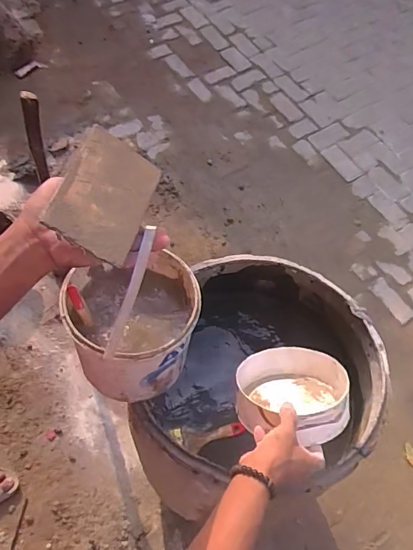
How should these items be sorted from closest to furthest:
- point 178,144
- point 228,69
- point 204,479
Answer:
1. point 204,479
2. point 178,144
3. point 228,69

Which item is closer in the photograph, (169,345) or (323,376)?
(169,345)

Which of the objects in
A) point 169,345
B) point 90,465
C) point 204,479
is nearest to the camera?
point 169,345

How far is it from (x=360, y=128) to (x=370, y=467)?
145.8 cm

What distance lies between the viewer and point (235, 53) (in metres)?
2.119

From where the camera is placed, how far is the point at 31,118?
104.7cm

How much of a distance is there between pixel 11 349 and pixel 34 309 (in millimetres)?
153

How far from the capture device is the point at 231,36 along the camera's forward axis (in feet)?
7.063

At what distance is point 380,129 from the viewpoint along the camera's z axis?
204.5 cm

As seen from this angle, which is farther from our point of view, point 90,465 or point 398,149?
point 398,149

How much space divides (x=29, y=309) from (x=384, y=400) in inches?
46.08

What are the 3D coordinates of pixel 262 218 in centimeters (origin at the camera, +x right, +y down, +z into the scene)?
(22.8, -23.4, 177.6)

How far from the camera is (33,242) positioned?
402mm

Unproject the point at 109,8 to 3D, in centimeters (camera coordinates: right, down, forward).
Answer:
(-49.2, -135.5, 219.5)

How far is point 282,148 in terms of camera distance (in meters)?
1.941

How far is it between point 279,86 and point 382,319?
47.84 inches

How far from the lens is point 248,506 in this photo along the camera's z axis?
481 mm

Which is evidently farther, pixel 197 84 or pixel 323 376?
pixel 197 84

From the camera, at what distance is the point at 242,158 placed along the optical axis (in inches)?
75.10

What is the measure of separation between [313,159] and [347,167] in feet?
0.515

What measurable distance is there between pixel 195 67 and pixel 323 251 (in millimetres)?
1133

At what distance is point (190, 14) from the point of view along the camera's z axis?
2.234m

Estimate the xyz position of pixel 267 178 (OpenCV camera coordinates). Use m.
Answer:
(0.261, -0.418, 1.871)
